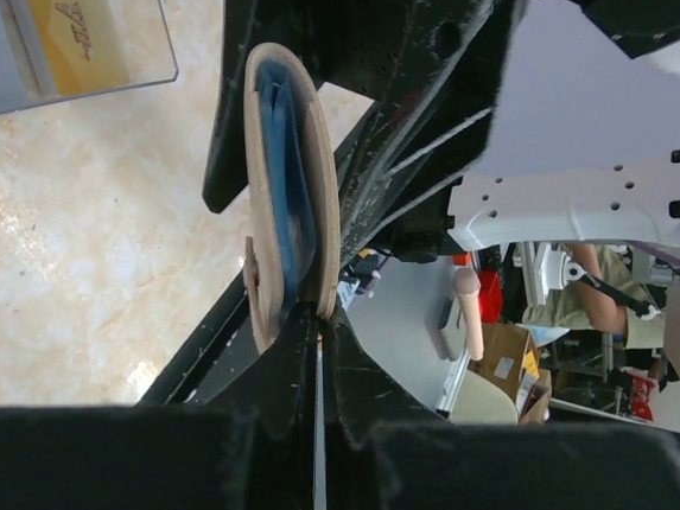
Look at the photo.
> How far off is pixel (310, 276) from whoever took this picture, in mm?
about 138 millimetres
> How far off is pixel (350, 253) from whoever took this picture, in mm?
about 175 millimetres
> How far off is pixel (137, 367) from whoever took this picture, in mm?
about 379 millimetres
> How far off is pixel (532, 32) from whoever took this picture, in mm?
about 690 millimetres
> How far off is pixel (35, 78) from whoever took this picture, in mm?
about 289 millimetres
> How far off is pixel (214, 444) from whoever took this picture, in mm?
about 32 millimetres
